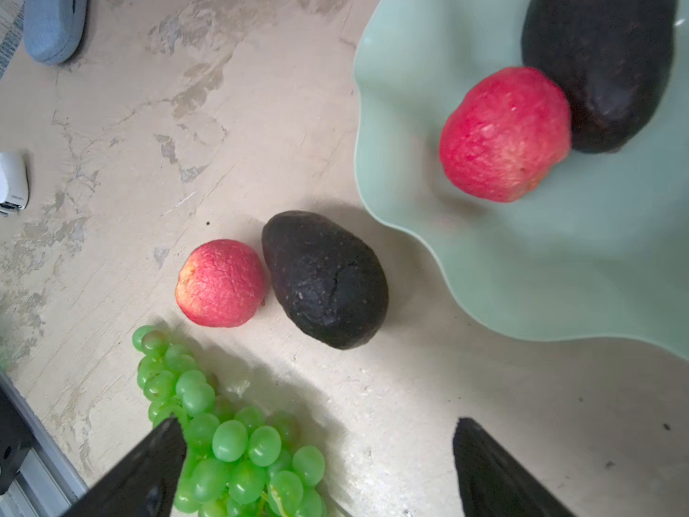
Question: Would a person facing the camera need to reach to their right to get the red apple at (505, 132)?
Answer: no

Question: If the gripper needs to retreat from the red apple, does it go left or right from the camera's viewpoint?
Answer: left

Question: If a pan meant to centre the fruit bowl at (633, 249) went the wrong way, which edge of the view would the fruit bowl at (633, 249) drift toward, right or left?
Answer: right

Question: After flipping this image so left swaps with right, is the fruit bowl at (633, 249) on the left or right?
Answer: left

